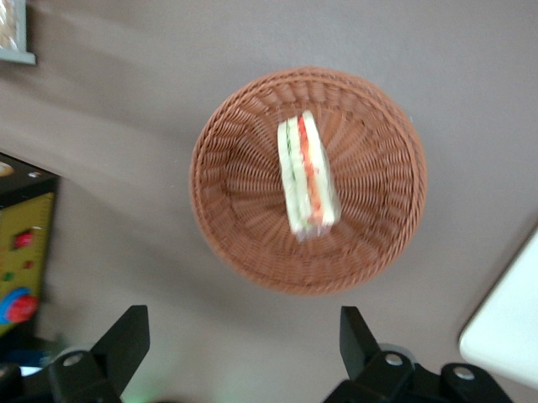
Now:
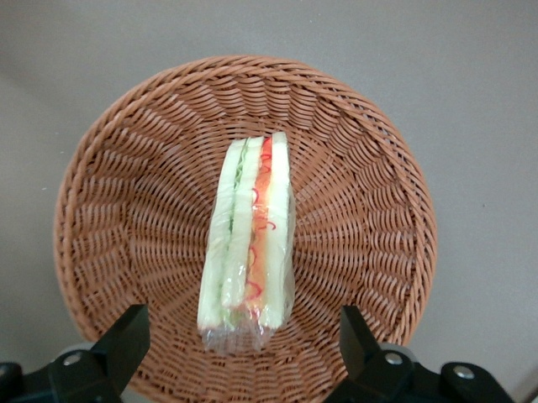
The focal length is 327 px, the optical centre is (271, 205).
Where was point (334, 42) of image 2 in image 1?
[326, 34]
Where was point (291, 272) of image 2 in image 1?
[335, 193]
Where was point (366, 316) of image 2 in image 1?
[392, 211]
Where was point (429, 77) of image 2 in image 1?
[401, 36]
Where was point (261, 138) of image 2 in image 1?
[296, 118]
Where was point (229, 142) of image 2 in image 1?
[276, 125]
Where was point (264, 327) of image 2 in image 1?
[325, 226]
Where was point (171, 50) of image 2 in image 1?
[222, 75]
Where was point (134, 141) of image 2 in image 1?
[220, 142]
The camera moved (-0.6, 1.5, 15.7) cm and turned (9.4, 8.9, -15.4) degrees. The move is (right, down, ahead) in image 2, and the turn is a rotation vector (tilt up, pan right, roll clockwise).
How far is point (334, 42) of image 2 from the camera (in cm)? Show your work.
Match in image 1: (326, 34)
Lens distortion: small
Corrected for the turn = (326, 34) rotated by (-9.4, -8.9, 15.4) degrees = (306, 112)
Shift in y = 112 − 42 = 70 px
Pixels from centre = 112 − 205 = -93 px
Depth = (focal length × move down − pixels from centre × move ahead) / shift = (327 × 1.5 − (-93) × 15.7) / 70 = (490.5 − (-1460.1)) / 70 = 1950.6 / 70 = 27.9 cm
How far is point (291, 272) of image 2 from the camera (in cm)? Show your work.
Match in image 1: (335, 193)
Lens distortion: small
Corrected for the turn = (335, 193) rotated by (-9.4, -8.9, 15.4) degrees = (278, 257)
Shift in y = 257 − 272 = -15 px
Pixels from centre = 257 − 205 = 52 px
Depth = (focal length × move down − pixels from centre × move ahead) / shift = (327 × 1.5 − 52 × 15.7) / (-15) = (490.5 − 816.4) / (-15) = -325.9 / (-15) = 21.7 cm
